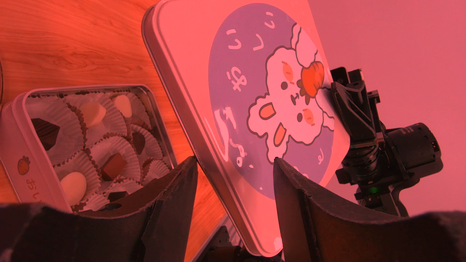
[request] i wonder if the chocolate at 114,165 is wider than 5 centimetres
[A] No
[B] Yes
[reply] [A]
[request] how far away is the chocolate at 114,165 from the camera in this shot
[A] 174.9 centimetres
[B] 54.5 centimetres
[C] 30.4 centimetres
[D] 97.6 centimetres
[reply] [C]
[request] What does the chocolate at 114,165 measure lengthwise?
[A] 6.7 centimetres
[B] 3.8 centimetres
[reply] [B]
